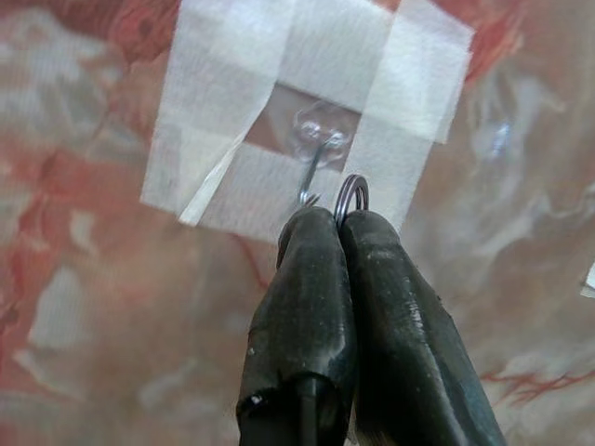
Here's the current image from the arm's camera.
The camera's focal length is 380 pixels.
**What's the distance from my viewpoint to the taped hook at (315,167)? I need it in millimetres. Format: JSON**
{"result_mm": 142}

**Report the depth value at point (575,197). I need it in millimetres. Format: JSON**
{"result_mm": 181}

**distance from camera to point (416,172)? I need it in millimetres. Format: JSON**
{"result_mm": 153}

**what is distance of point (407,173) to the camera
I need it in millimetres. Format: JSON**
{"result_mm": 152}

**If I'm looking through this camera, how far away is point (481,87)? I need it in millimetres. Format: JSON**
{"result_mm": 148}

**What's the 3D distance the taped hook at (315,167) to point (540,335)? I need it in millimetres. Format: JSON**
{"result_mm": 169}

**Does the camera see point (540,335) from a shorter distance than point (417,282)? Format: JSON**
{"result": false}

